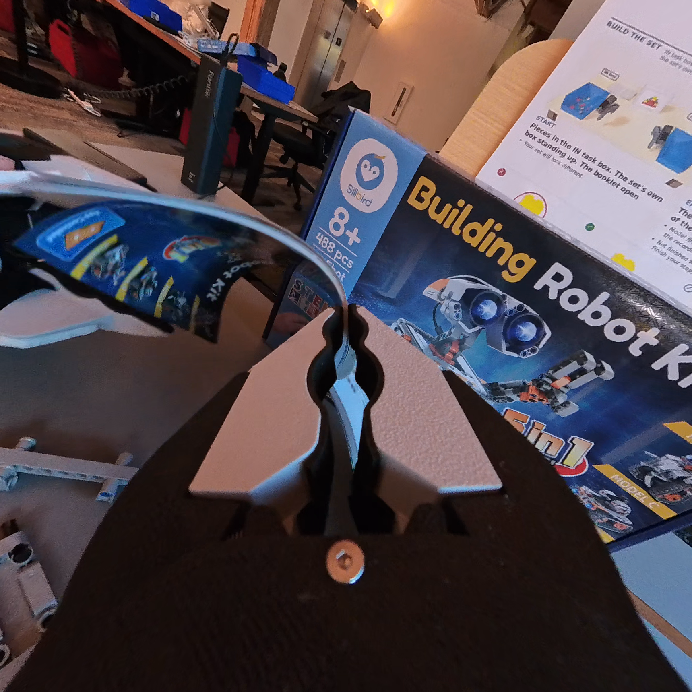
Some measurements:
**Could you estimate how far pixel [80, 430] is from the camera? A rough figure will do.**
The depth is 21 cm.

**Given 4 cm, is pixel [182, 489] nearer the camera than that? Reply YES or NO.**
NO.

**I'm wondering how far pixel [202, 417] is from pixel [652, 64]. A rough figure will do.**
approx 39 cm

